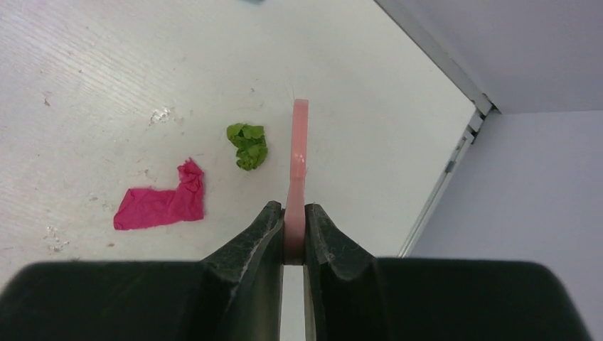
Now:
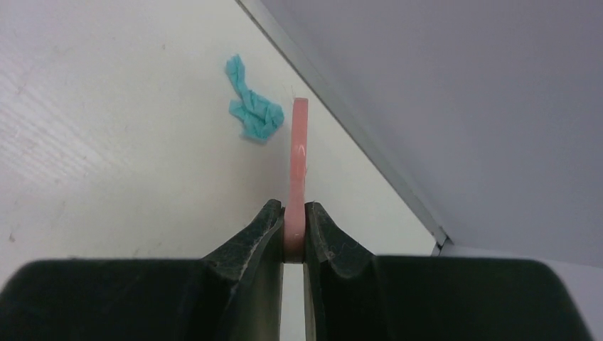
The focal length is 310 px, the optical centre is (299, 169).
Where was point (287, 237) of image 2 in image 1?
moved
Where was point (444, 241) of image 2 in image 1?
[489, 111]
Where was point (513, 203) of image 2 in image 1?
[563, 35]
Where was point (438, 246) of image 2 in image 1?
[480, 114]
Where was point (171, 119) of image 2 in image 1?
out of view
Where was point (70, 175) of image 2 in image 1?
[77, 44]
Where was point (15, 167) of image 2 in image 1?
[29, 38]
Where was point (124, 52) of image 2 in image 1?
out of view
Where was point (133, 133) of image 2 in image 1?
[125, 0]
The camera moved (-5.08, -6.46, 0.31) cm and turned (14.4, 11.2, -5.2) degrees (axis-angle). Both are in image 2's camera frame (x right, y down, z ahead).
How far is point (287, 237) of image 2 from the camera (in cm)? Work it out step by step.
Same point in image 1: it moved, so can't triangulate
Depth ≈ 11.7 cm
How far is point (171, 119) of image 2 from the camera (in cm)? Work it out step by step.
Same point in image 1: out of view, so can't triangulate
Depth ≈ 27.1 cm
